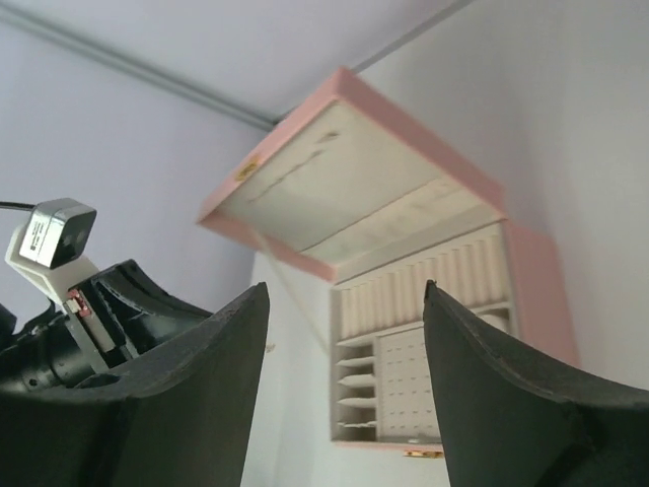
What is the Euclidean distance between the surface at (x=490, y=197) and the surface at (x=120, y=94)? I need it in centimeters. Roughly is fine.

~75 cm.

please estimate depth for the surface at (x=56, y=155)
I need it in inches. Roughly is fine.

~30 in.

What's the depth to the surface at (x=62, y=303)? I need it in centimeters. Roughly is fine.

~30 cm.

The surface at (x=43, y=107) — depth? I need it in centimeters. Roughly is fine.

~76 cm.

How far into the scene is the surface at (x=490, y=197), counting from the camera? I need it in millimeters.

~338 mm.

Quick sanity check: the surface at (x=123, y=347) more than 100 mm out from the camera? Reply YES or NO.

YES.

